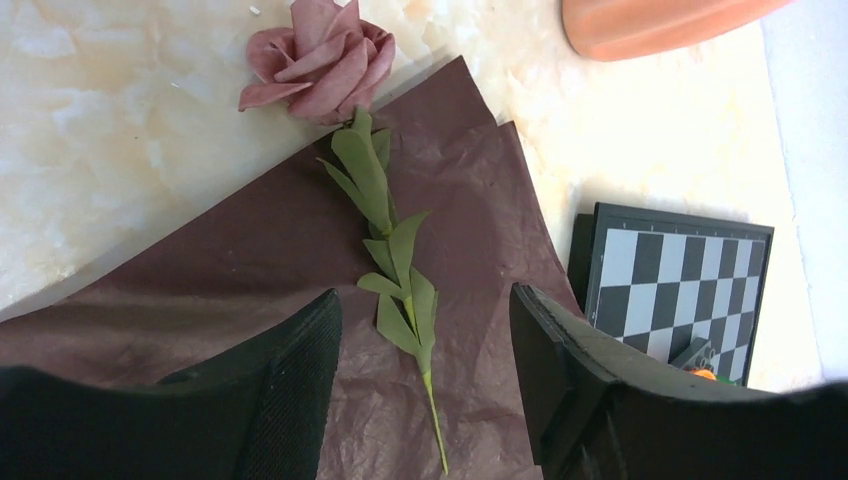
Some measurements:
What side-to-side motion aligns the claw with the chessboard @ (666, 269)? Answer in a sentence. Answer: The left/right displacement of the chessboard relative to the tool tip is 17.0cm to the right.
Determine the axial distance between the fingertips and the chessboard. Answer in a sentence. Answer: In the pointing direction, the distance still to close between the jaws and the chessboard is 10.4cm.
